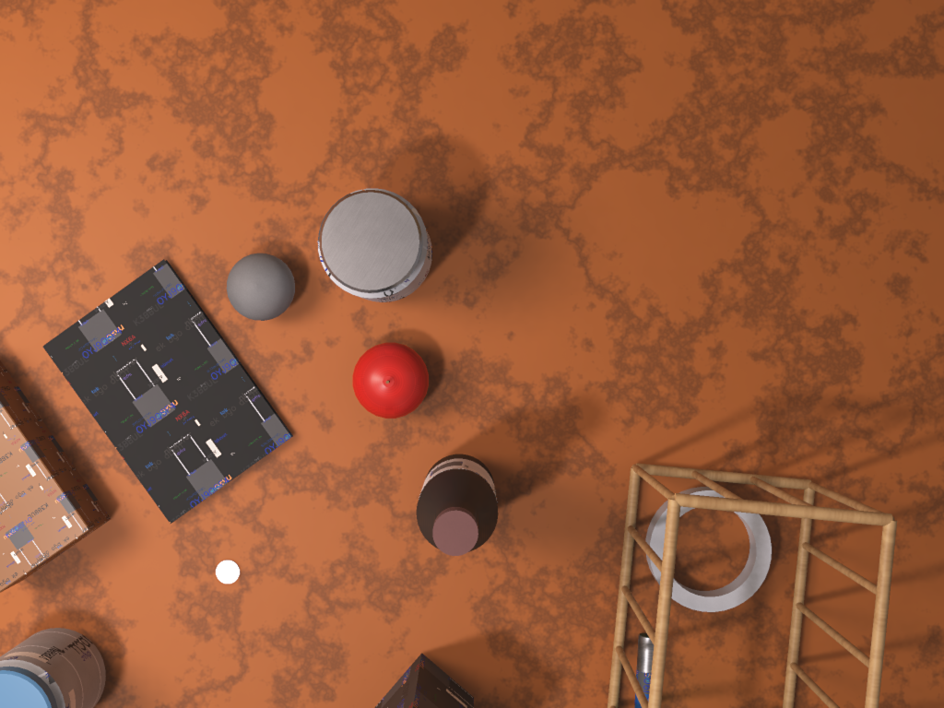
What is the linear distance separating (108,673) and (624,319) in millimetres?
530

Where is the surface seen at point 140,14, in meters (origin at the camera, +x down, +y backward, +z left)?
(-0.286, -1.028, 0.279)

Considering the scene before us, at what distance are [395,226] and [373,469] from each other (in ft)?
0.776

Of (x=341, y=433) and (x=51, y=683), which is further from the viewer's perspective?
(x=341, y=433)

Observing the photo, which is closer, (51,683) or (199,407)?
(51,683)

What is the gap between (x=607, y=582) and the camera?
1.034 metres

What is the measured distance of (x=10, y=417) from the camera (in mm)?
974

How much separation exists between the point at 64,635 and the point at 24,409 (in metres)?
0.190

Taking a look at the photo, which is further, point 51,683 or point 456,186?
point 456,186

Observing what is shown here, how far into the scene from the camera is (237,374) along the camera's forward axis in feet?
3.351

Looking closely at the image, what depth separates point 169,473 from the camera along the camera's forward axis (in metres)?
1.022

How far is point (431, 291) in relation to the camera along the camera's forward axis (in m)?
1.031

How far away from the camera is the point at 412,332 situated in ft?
3.383

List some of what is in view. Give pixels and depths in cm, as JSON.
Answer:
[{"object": "jar", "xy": [375, 245], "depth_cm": 89.6}]

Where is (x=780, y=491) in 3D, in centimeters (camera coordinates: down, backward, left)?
(10.4, -92.5, -23.3)

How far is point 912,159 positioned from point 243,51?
57.0cm

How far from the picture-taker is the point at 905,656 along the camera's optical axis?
3.395 ft

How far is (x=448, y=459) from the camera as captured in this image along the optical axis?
3.272 feet
